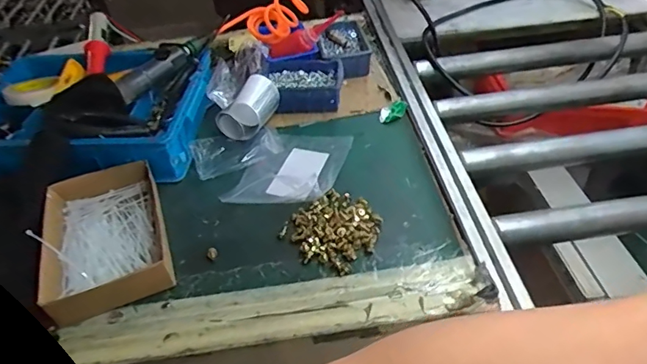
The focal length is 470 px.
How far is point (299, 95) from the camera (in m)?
0.802
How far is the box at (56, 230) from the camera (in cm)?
62.4
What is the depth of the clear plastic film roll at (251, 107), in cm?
77.0
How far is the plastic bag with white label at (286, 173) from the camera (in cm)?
69.7
